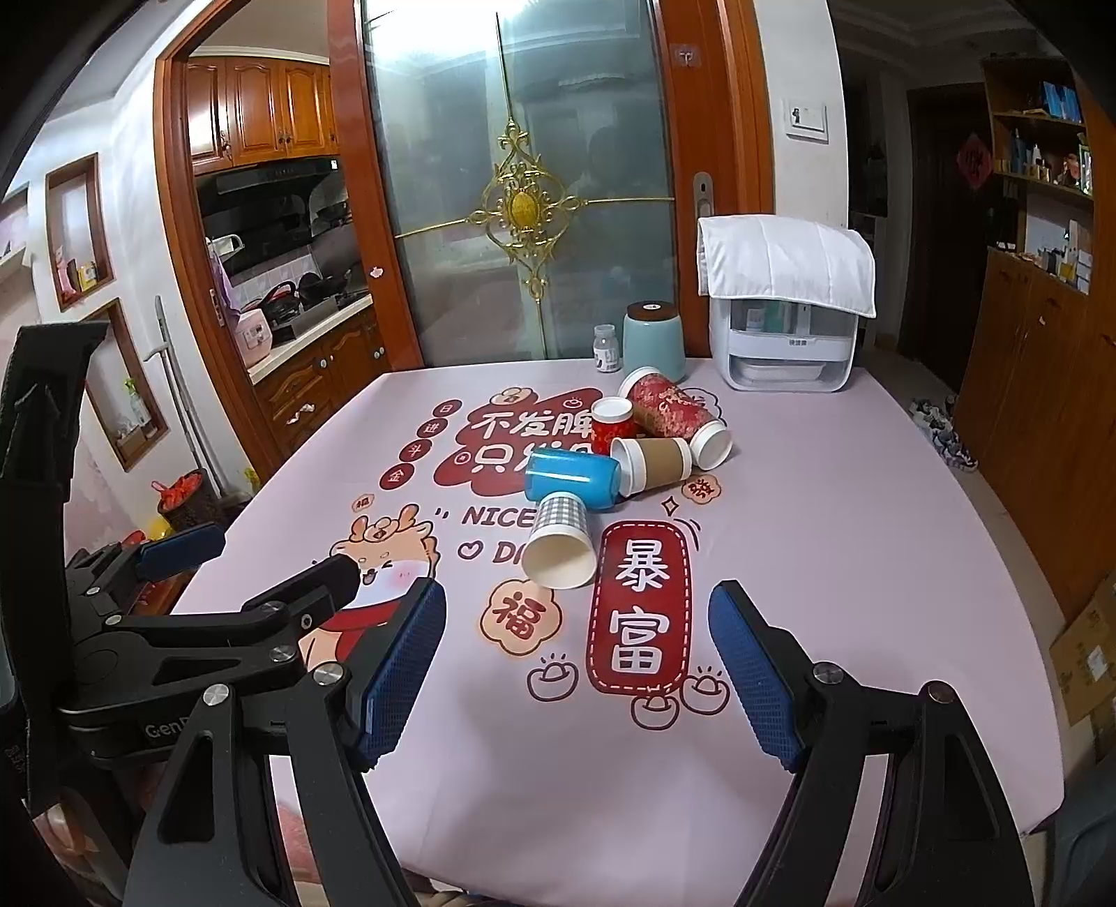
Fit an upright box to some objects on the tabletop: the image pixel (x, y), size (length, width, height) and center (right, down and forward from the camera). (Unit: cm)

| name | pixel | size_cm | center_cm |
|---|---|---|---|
| checkered paper cup | [559, 553] | [7.5, 6.9, 6.9] | [0.0, 8.6, 43.4] |

